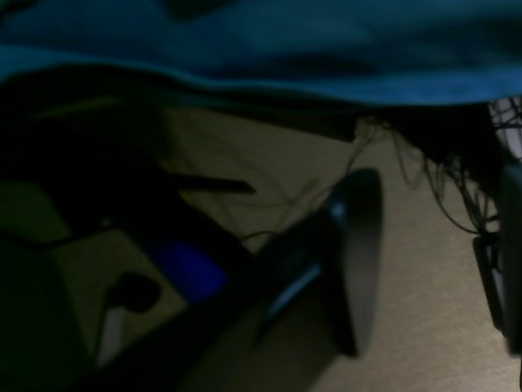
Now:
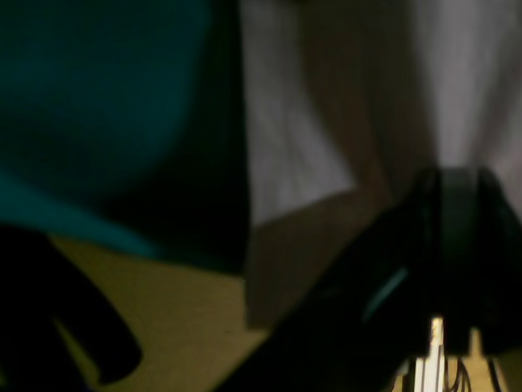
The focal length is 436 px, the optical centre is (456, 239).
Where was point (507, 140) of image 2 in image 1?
out of view
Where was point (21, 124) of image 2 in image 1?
[119, 40]
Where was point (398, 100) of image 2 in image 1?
out of view
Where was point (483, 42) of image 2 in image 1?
out of view
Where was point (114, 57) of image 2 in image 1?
out of view
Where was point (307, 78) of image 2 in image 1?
out of view
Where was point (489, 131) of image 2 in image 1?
out of view
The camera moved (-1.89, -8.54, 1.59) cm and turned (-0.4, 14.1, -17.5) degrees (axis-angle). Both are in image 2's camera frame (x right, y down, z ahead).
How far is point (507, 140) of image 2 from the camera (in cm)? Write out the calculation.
Match in image 1: out of view, so can't triangulate
Estimated depth ~ 13.9 cm
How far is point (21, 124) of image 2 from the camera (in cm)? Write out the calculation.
Match in image 1: (119, 40)
Lens distortion: too large to triangulate
Estimated depth ~ 11.2 cm
